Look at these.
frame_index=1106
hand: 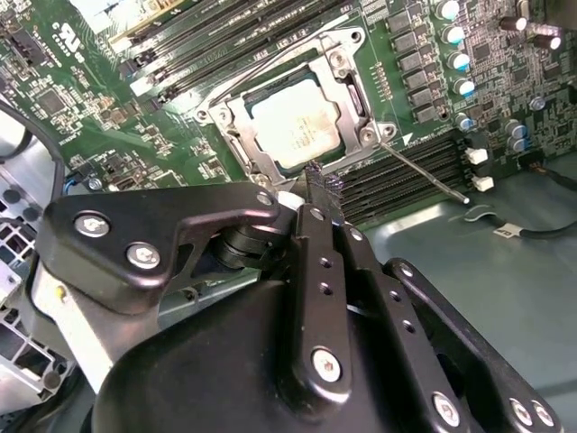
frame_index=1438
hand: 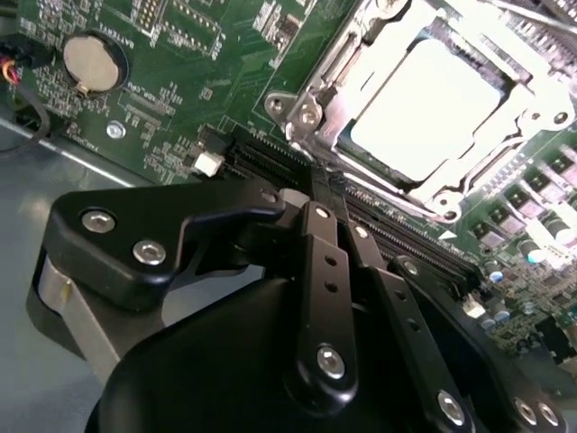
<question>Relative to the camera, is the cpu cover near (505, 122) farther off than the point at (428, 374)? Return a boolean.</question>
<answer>true</answer>
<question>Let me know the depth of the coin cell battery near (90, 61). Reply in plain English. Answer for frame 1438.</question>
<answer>The distance between the lens and the coin cell battery near (90, 61) is 13.0 cm.</answer>
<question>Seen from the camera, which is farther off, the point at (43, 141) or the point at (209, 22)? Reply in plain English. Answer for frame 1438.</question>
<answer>Of the point at (43, 141) and the point at (209, 22), the more distant from the viewpoint is the point at (43, 141).</answer>
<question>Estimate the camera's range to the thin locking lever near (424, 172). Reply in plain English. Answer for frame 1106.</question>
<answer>The distance from the camera to the thin locking lever near (424, 172) is 22.2 cm.</answer>
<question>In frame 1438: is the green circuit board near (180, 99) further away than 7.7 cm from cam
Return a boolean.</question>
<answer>true</answer>
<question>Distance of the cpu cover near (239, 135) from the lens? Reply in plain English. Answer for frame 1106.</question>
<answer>The cpu cover near (239, 135) appears at a camera distance of 20.8 cm.</answer>
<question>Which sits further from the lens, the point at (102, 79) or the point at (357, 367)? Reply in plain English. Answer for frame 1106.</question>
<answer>Between the point at (102, 79) and the point at (357, 367), the one that lies farther from the camera is the point at (102, 79).</answer>
